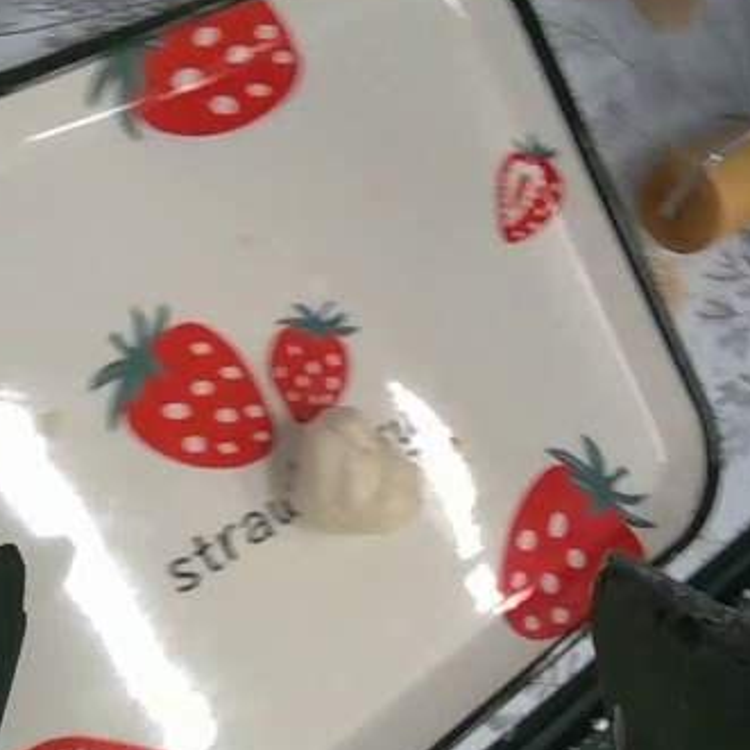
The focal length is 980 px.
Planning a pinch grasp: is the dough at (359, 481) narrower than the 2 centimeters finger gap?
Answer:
nope
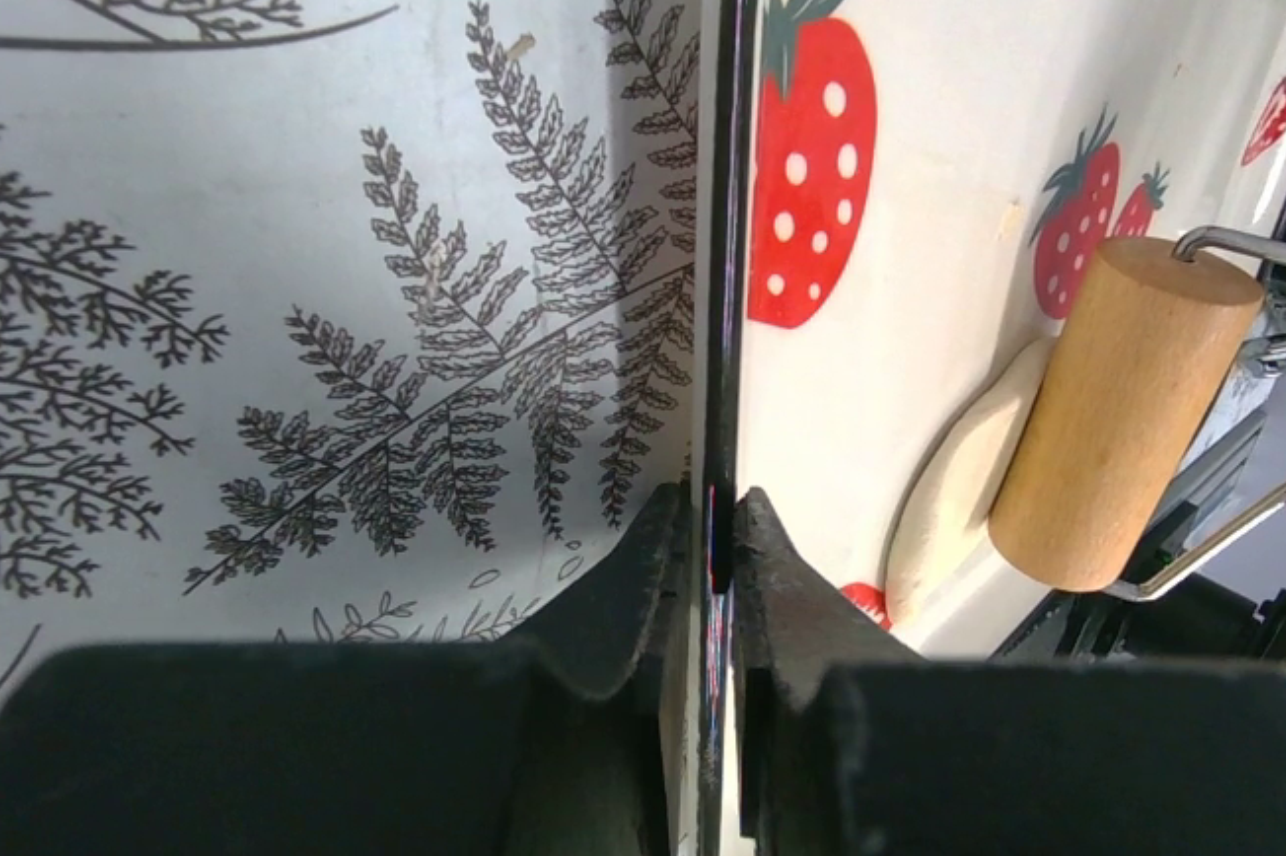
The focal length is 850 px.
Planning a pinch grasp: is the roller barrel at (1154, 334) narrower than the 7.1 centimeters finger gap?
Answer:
yep
